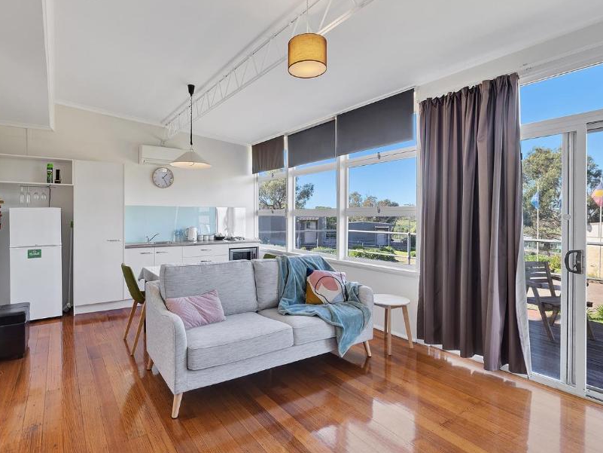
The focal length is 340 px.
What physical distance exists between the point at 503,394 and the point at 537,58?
2.60 m

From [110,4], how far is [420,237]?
11.1 ft

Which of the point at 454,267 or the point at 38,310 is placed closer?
the point at 454,267

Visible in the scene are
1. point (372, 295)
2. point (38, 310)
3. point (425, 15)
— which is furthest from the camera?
point (38, 310)

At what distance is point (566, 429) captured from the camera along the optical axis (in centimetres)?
226

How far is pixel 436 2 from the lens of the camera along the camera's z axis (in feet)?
7.74

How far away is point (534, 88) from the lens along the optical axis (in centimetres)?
296

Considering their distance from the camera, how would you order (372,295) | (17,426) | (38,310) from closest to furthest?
(17,426)
(372,295)
(38,310)

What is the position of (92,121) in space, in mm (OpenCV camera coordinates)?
(-3042, -1518, 4627)

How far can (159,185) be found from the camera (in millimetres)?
5203

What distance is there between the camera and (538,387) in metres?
2.81

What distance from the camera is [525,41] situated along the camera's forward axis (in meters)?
2.87

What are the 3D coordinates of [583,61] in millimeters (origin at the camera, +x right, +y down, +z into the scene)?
(2013, -1191, 2656)

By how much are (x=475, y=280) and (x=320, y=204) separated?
2.43 metres

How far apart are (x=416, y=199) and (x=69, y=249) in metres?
4.67

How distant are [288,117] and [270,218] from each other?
1.98 m

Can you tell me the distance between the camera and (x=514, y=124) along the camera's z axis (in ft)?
9.45

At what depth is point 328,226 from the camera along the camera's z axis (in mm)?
4922

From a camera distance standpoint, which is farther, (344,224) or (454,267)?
(344,224)

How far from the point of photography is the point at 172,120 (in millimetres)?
4982

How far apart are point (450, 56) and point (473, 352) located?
8.57 feet

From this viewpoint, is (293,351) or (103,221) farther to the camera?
(103,221)

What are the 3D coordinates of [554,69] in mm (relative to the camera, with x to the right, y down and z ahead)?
(1906, -1193, 2779)
